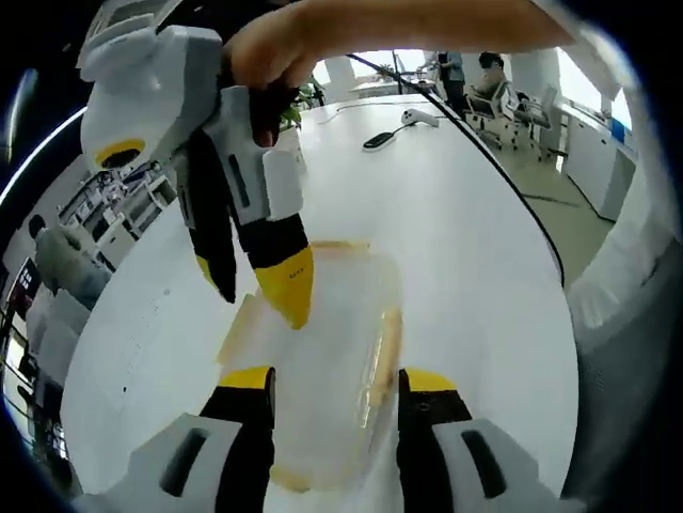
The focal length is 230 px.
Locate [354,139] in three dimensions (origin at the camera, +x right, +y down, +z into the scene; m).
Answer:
(0.053, -0.368, 0.591)

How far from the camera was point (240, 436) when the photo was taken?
0.163 ft

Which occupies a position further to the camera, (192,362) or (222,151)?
(192,362)

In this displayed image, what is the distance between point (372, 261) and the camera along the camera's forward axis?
0.261 metres

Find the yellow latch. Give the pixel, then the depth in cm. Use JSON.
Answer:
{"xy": [386, 344], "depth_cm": 19.2}

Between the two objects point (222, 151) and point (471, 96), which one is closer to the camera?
point (222, 151)

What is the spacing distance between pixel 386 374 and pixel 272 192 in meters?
0.164

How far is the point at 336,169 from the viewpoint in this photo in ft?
1.518

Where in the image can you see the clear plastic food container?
[331, 331]

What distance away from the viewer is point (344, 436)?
14.5 centimetres

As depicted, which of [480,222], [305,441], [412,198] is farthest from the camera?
[412,198]

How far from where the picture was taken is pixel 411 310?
0.207 m

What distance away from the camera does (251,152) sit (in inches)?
3.22

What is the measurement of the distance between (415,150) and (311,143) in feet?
1.219

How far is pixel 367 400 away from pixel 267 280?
131mm

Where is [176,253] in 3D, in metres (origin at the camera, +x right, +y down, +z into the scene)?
(-0.372, -0.026, 0.430)

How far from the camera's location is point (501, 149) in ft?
6.530

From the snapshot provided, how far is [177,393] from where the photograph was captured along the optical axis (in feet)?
0.647

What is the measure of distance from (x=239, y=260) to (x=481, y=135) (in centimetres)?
323.3

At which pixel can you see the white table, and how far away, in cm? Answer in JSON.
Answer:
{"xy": [470, 246], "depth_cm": 23.6}
